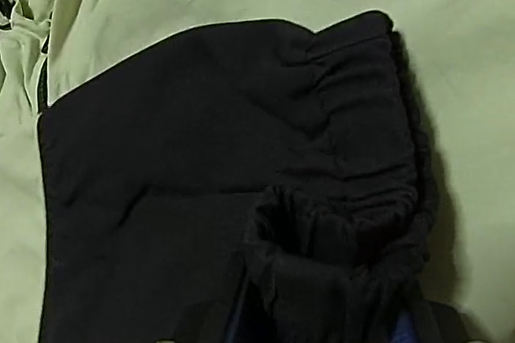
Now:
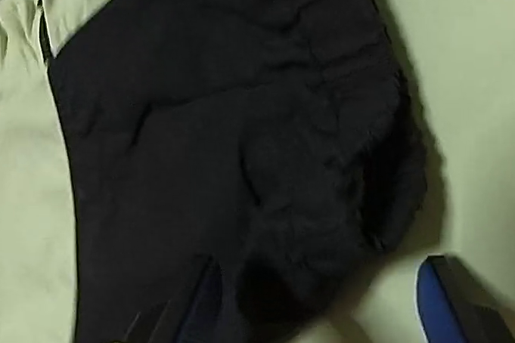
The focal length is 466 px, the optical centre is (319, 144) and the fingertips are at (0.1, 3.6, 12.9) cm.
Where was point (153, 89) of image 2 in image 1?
[153, 172]
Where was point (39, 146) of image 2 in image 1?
[19, 199]
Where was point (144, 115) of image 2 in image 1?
[137, 198]
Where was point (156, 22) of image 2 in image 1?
[171, 99]
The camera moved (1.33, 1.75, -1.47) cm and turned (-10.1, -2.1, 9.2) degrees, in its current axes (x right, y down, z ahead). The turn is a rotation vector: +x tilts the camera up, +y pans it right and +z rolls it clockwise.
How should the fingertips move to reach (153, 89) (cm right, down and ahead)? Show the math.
In image 1: (153, 172)
Lens distortion: too large to triangulate
Depth ≈ 17.4 cm
Right of the camera ≈ -6.5 cm
Down from the camera ≈ -2.2 cm
Offset = (right, down, depth) - fingertips = (-6.5, -2.2, 17.4) - (0.1, 3.6, 12.9) = (-6.6, -5.8, 4.5) cm
Between the fingers? no
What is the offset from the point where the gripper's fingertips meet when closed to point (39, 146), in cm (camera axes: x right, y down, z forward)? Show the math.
In image 1: (19, 199)
Lens distortion: too large to triangulate
Depth ≈ 24.6 cm
Right of the camera ≈ -17.0 cm
Down from the camera ≈ 0.1 cm
Offset = (right, down, depth) - fingertips = (-17.0, 0.1, 24.6) - (0.1, 3.6, 12.9) = (-17.1, -3.5, 11.7) cm
Between the fingers? no
